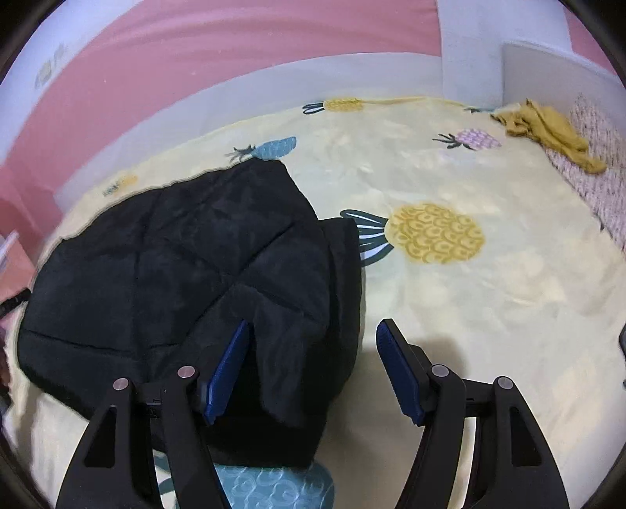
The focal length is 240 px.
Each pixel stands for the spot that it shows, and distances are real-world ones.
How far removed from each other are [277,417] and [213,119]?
77.4 centimetres

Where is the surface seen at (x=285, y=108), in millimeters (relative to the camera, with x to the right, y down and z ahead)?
(-89, -458, 614)

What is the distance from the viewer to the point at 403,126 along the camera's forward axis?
0.479 metres

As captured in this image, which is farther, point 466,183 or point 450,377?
point 466,183

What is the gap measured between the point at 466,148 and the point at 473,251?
32.8cm

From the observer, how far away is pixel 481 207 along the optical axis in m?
0.257

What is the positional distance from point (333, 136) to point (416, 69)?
1.435ft

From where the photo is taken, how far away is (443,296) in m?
0.182

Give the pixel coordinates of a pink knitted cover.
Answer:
[594,179]

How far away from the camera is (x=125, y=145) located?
0.570 m

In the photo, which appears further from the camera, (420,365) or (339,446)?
(339,446)

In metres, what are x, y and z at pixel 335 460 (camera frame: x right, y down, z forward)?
(0.012, 0.119, 0.110)

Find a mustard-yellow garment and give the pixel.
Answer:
[548,129]

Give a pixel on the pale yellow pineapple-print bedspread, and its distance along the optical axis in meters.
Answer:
(469, 313), 0.167 meters

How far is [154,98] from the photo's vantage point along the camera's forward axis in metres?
0.493

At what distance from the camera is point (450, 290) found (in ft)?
0.604

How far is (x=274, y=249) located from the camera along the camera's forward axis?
5.81 inches

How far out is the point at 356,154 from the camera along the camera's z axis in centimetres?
40.4

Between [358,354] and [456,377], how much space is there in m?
0.100

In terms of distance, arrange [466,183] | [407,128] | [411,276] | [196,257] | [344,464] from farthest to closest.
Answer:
[407,128], [466,183], [411,276], [196,257], [344,464]

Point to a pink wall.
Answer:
[195, 47]
